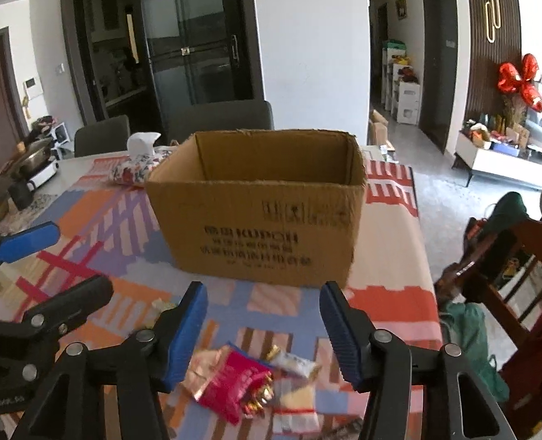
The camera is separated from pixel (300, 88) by 1.272 m.
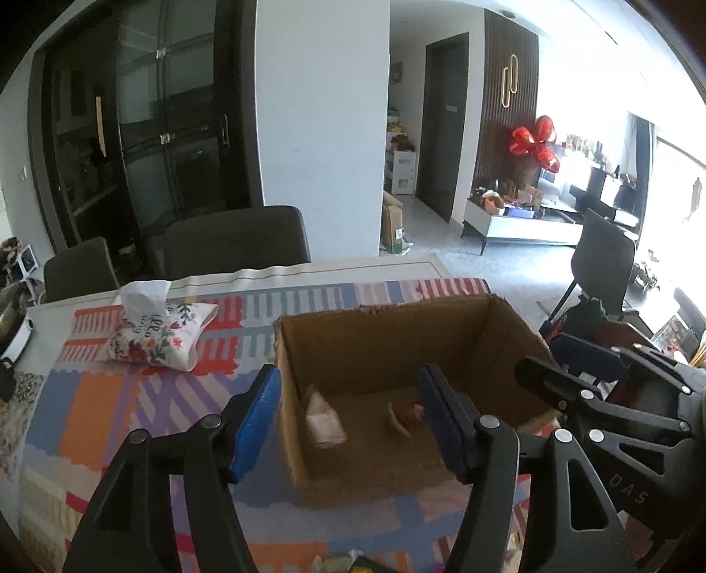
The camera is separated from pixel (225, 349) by 0.396 m.
